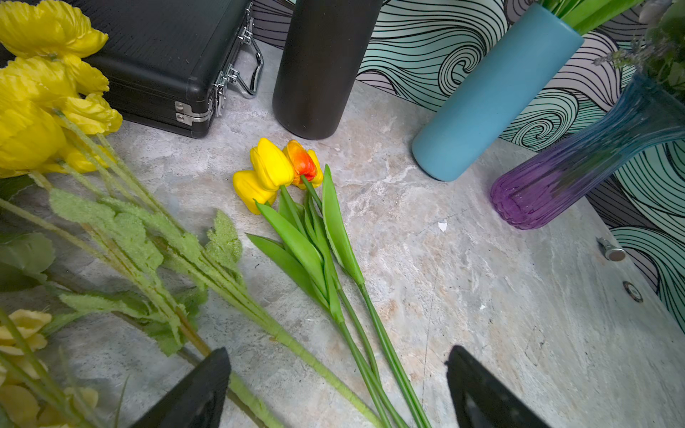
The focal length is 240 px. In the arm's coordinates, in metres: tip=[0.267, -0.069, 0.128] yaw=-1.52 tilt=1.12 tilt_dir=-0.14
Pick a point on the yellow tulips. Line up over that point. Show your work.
Yellow tulips: pixel (272, 167)
Spot straight below the gripper: (281, 379)
Gap right in the picture ≈ -0.039 m
Gap up in the picture ≈ 0.151 m
Picture right, in the arm's axes = (cos(yaw), sin(yaw)) = (cos(-1.52), sin(-1.52)) = (0.051, -0.999)
Picture up, in the arm's axes = (-sin(yaw), cos(yaw)) = (0.999, 0.051)
Move = gap right × picture right + gap up × picture up = -0.039 × (0.051, -0.999) + 0.151 × (0.999, 0.051) = (0.149, 0.047) m
New position = tip + move = (0.267, -0.069) + (0.149, 0.047) = (0.416, -0.022) m
Length of the move = √(0.149² + 0.047²) = 0.156 m
Lined up already (within 0.02 m)? 0.156 ≥ 0.02, so no
